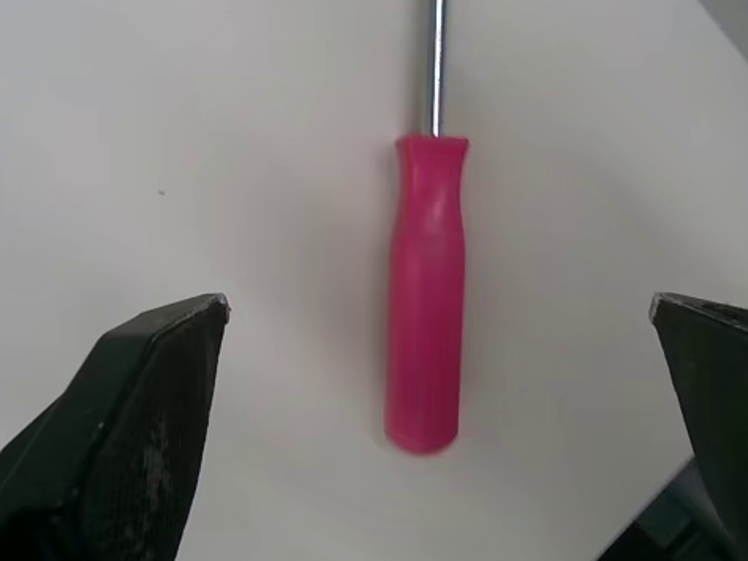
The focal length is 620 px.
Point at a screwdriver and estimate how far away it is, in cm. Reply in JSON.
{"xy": [429, 248], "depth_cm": 15.9}
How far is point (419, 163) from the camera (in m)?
0.159
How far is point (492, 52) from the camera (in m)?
0.166
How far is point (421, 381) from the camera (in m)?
0.166
